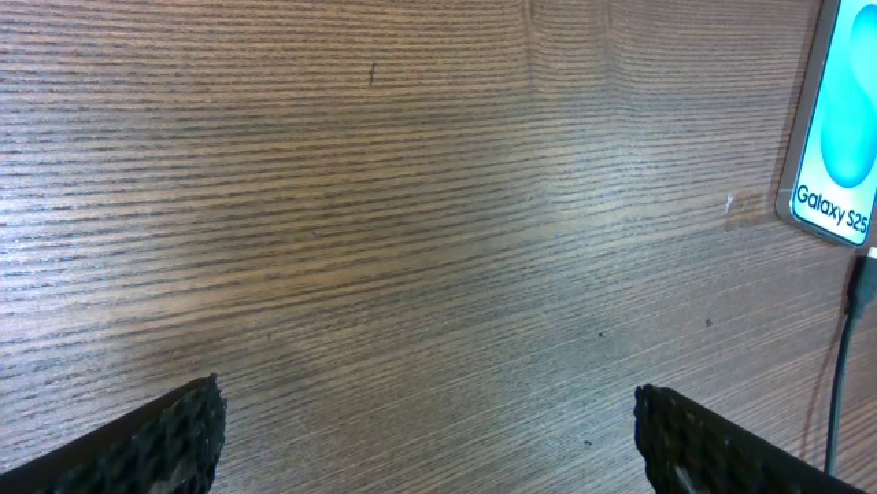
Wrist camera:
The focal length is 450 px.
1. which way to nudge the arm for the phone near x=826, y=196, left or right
Easy: right.
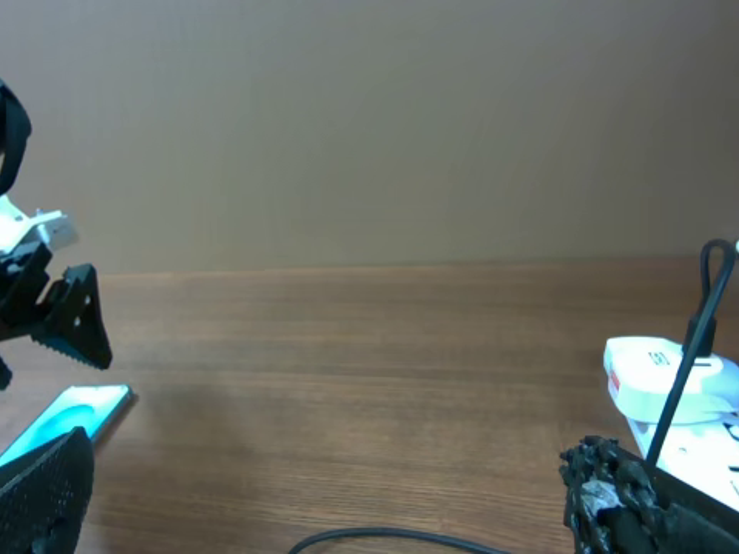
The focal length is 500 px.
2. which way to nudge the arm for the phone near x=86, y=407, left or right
Easy: left.
